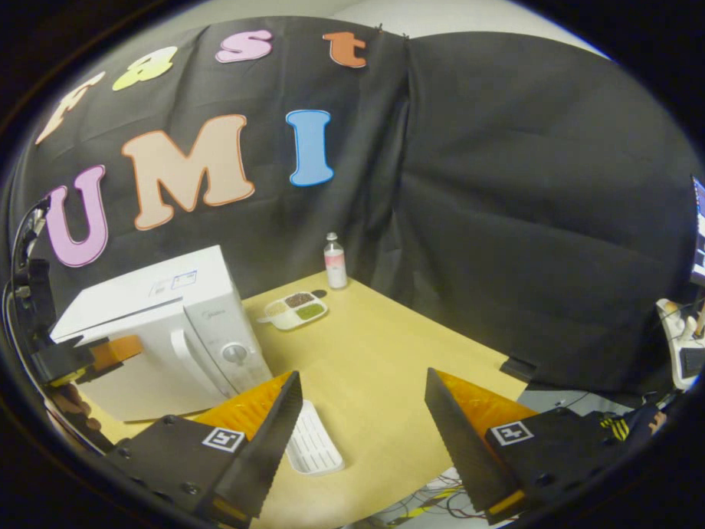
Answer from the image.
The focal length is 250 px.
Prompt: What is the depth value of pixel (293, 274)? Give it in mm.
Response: 833

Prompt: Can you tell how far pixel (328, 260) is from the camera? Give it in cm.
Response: 72.7

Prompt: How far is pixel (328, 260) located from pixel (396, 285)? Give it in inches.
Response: 18.5

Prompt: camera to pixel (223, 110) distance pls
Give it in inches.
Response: 18.8

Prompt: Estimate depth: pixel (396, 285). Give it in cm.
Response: 109.0

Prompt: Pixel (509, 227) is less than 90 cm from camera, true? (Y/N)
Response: Y

